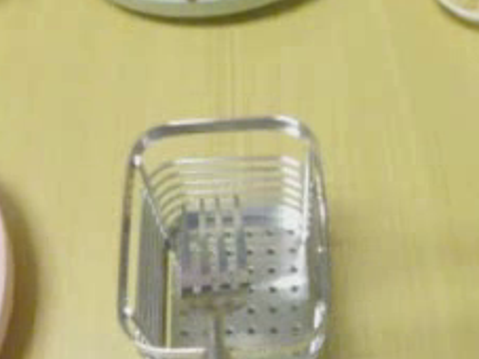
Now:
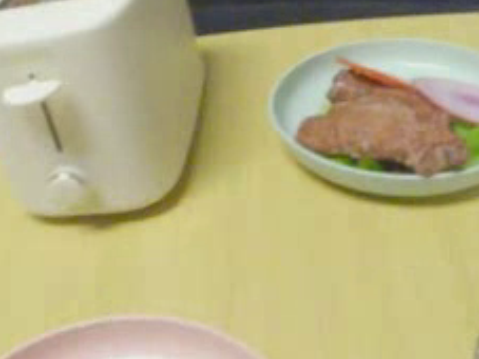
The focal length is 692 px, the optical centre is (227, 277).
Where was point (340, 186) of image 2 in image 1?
[120, 6]
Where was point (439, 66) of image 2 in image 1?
out of view
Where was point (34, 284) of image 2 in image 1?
out of view
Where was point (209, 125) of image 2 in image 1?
out of view
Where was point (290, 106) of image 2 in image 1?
out of view
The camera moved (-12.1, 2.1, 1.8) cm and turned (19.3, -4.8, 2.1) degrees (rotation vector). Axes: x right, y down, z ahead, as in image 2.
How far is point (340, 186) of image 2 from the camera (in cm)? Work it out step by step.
Same point in image 1: (120, 6)
Lens distortion: too large to triangulate
Depth by eye ≈ 49.5 cm
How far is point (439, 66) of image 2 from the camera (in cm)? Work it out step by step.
Same point in image 1: out of view, so can't triangulate
Depth by eye ≈ 57.4 cm
